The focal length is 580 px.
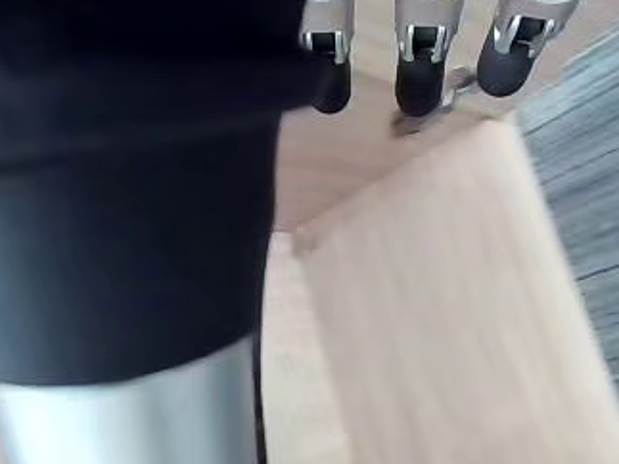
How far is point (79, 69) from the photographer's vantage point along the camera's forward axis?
0.053 m

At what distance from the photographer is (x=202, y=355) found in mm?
73

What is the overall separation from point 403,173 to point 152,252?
66.7 centimetres

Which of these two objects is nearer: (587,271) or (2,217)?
(2,217)

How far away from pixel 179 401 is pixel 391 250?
2.177ft

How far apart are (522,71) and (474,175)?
0.498 metres

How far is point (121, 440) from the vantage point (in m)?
0.073

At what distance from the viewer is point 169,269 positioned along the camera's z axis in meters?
0.070

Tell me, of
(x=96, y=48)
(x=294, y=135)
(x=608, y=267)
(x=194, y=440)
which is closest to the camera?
(x=96, y=48)

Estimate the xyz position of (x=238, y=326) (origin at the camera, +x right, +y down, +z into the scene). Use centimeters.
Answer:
(-0.9, 1.2, 7.1)

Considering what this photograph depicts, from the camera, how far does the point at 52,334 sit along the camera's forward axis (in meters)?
0.069

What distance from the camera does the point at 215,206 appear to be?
2.67 inches

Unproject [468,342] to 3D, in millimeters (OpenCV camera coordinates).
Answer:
(183, 128, 657)

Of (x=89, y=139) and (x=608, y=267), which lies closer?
(x=89, y=139)

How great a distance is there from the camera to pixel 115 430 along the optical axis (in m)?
0.072

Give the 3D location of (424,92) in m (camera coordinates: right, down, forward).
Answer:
(0.042, -0.051, 0.212)

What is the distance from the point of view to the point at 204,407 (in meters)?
0.075

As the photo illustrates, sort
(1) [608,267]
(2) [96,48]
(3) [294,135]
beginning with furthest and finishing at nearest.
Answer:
(1) [608,267] > (3) [294,135] > (2) [96,48]

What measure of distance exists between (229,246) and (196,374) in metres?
0.017

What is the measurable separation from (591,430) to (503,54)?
523 millimetres

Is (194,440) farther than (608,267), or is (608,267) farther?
(608,267)

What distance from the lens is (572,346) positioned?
591 millimetres

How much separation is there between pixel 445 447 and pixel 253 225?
2.215 feet
